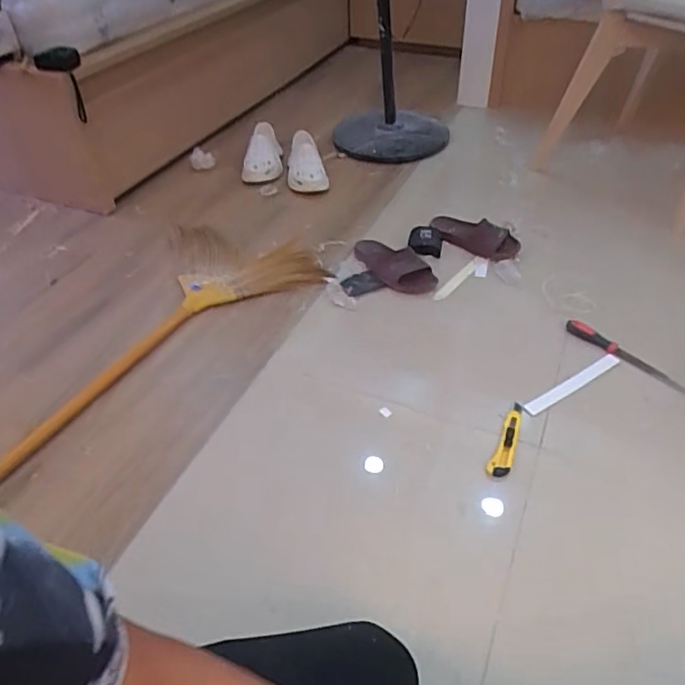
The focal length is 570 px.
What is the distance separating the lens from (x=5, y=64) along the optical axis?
130.7 centimetres

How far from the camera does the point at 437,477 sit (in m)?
0.955

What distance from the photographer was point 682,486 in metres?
0.885

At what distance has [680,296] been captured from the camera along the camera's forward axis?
129.1 cm

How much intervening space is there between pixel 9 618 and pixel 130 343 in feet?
3.366

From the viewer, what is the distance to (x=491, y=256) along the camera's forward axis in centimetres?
132.4

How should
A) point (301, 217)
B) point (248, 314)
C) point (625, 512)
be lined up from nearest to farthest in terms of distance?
point (625, 512)
point (248, 314)
point (301, 217)

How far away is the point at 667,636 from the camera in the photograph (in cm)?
73.8

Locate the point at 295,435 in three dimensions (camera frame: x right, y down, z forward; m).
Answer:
(-0.085, 0.167, 1.030)

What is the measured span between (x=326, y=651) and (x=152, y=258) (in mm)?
1016

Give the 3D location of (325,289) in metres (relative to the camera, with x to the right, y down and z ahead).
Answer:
(-0.037, -0.115, 1.239)

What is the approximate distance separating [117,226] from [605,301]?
120.2 centimetres

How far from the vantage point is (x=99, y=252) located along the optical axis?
140.7 cm

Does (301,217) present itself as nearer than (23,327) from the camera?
No

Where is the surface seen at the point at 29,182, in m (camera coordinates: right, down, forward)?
(-0.813, -0.415, 1.494)

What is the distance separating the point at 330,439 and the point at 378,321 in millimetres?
291

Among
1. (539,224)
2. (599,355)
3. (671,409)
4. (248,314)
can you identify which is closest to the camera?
(671,409)

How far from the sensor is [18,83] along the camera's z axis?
4.370 ft

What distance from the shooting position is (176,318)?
1227mm

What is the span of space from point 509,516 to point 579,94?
1140 millimetres

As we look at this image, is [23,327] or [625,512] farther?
[23,327]

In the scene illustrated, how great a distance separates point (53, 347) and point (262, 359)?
49.0cm
